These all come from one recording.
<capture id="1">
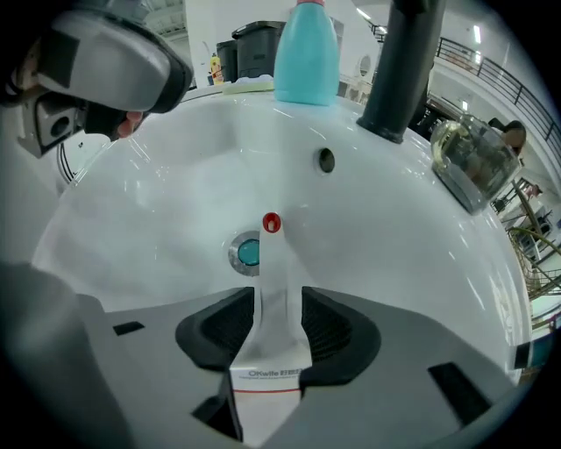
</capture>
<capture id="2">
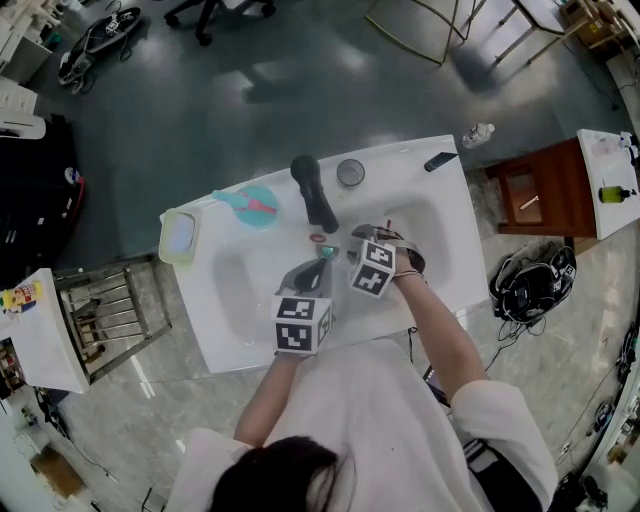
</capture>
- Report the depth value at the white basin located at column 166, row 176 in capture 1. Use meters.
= 0.211
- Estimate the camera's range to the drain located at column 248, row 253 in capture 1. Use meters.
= 0.162
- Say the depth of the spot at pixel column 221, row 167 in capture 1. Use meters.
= 0.229
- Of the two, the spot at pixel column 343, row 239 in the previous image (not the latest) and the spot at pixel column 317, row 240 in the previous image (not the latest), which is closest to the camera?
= spot at pixel column 343, row 239 in the previous image (not the latest)
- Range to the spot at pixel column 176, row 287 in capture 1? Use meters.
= 0.136
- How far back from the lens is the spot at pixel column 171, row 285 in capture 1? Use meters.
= 0.136
